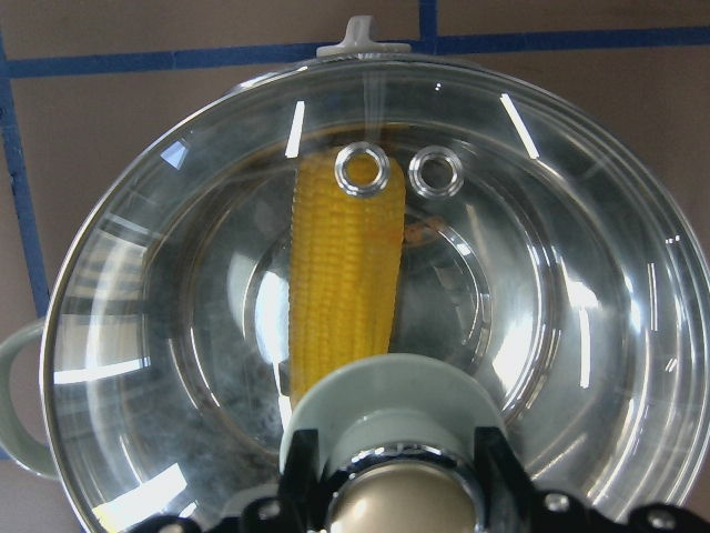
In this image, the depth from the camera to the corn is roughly 21.5 cm.
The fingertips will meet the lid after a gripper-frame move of 8.1 cm right, 5.0 cm up and 9.3 cm forward.
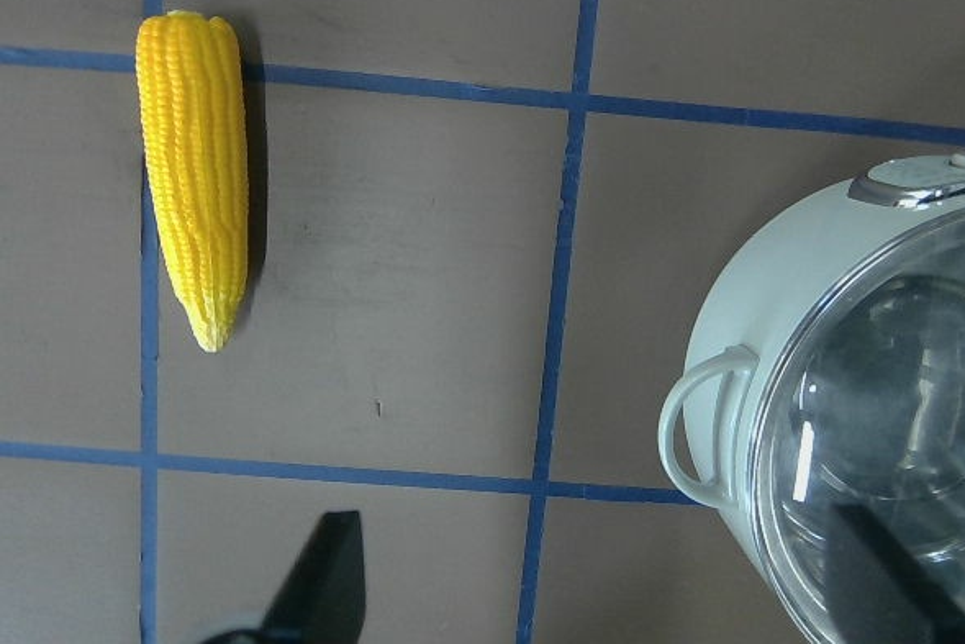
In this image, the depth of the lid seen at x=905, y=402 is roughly 42.4 cm.
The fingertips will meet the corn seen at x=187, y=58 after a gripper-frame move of 18.5 cm left, 13.2 cm up and 23.8 cm forward.
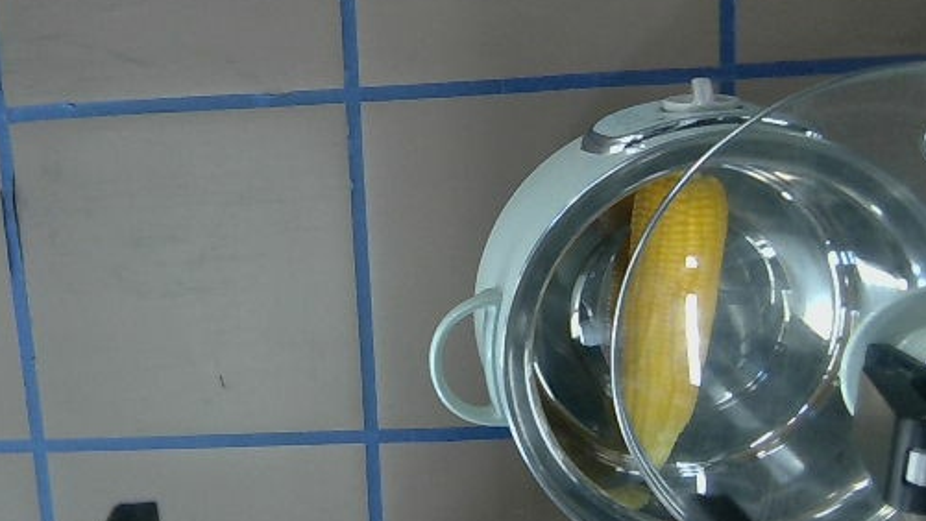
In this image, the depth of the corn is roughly 47.6 cm.
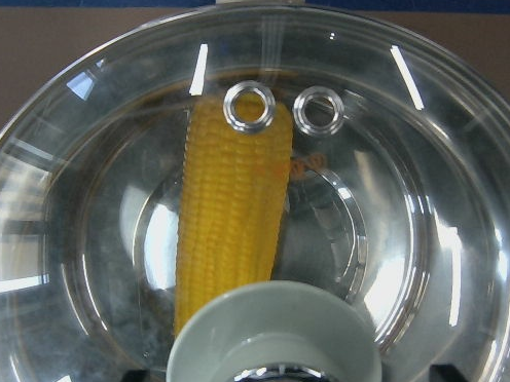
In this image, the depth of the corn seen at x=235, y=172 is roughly 21.1 cm.
